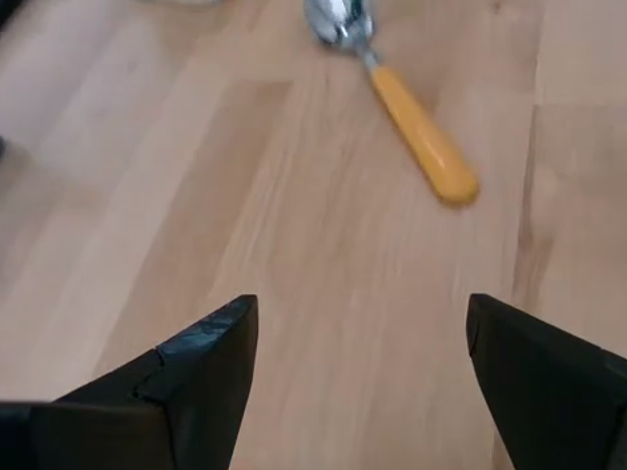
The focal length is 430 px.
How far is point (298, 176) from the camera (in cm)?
23.5
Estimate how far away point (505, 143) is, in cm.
20.8
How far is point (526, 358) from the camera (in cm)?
7.9
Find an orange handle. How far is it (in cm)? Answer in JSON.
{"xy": [453, 179], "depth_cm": 19.9}
